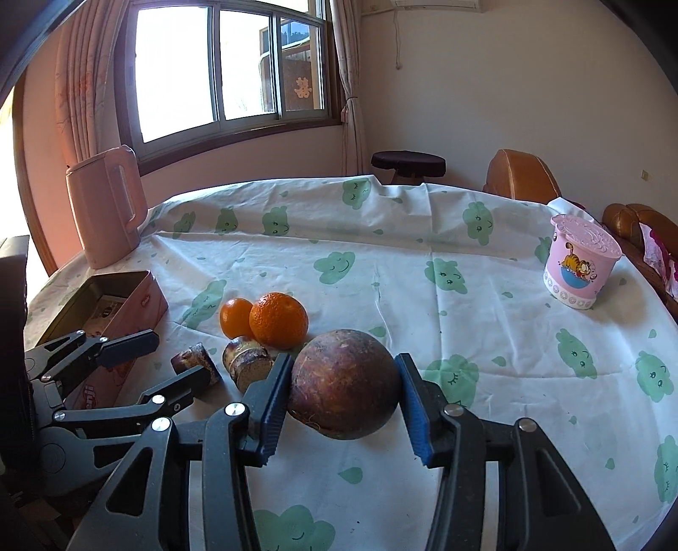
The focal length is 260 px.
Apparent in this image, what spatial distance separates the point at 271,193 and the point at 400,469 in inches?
15.25

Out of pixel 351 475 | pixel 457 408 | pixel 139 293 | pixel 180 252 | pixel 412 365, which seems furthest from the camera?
pixel 180 252

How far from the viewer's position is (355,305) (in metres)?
0.24

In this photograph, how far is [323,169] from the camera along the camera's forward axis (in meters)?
1.98

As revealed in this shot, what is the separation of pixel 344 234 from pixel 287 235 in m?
0.08

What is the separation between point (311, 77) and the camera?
5.306ft

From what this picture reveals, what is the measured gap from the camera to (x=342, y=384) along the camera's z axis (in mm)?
90

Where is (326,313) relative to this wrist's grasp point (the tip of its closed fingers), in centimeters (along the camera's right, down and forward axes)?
(-1.5, -1.7, 10.4)

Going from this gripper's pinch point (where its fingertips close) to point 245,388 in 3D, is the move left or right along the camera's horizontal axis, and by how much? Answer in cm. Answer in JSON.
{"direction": "left", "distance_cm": 6.6}

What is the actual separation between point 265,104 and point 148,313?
1.80 metres

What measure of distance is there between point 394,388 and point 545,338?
0.645 feet

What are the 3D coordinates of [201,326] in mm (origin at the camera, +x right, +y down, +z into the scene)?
(-136, 33, 223)

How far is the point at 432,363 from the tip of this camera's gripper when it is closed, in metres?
0.09

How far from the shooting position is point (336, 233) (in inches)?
13.47

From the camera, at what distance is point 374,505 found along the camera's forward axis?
10.7cm

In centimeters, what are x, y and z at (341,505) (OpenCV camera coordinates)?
(0.0, 11.8, 10.9)

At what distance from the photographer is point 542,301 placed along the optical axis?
0.23m

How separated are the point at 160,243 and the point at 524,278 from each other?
1.822 ft

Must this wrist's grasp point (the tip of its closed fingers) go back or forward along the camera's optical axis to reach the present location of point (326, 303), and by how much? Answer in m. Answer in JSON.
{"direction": "forward", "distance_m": 0.114}

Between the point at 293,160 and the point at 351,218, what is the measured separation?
1.62m

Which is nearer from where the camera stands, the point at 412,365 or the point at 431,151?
the point at 412,365

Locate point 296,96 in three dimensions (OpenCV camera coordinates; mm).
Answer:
(-355, -1520, 1588)

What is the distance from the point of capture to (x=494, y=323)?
0.21 meters

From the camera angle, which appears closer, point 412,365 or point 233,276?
point 412,365

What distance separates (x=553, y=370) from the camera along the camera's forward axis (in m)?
0.16

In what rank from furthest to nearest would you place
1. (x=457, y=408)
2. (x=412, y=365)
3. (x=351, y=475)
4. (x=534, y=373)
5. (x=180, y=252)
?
1. (x=180, y=252)
2. (x=534, y=373)
3. (x=351, y=475)
4. (x=412, y=365)
5. (x=457, y=408)

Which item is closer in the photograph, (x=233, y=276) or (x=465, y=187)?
(x=233, y=276)
